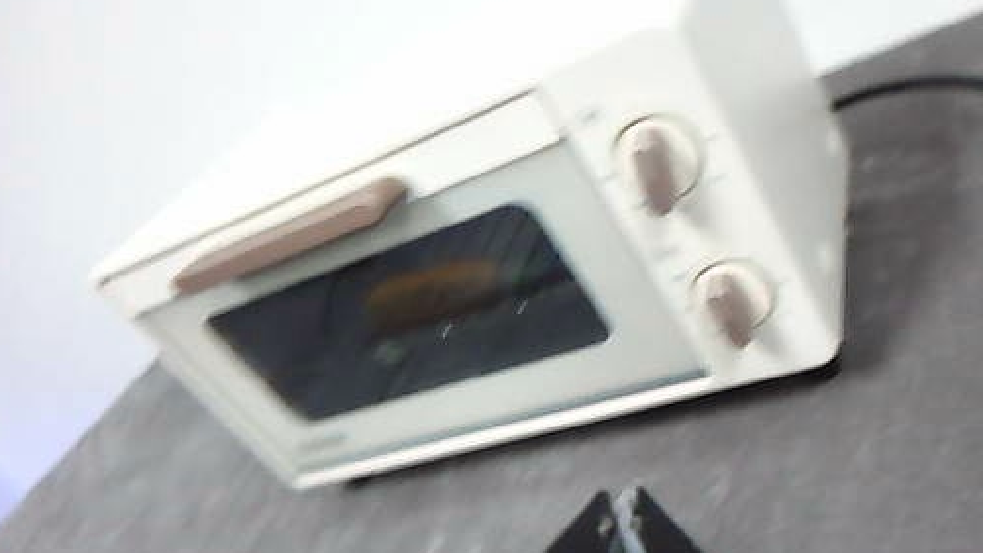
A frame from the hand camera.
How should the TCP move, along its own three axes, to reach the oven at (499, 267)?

Left by 5.7 centimeters, down by 4.5 centimeters, forward by 28.5 centimeters

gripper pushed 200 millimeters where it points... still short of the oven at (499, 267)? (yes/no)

Yes

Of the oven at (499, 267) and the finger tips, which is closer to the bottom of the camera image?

The finger tips

